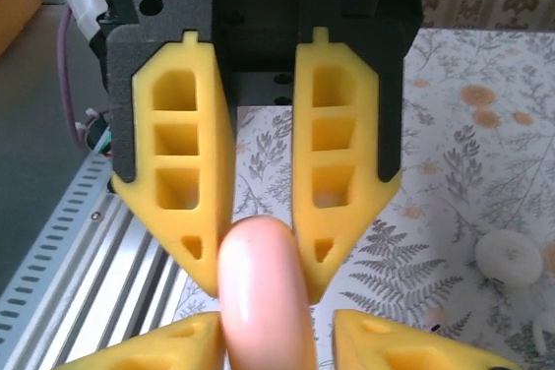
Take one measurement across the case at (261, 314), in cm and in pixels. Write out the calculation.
Physical size ≈ 1.9 cm
Edges: (222, 321), (309, 307)
Size in the image = √((309 - 222)² + (321 - 307)²) = 88 px
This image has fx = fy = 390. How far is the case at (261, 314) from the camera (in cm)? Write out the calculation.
Distance from the camera = focal length × physical size / size in the image = 390 × 1.9 / 88 = 8.4 cm
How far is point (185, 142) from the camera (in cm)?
9.7
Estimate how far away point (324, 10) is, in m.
0.092
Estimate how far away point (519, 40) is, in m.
0.515
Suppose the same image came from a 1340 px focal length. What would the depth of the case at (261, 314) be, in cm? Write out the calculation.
Distance from the camera = focal length × physical size / size in the image = 1340 × 1.9 / 88 = 28.9 cm
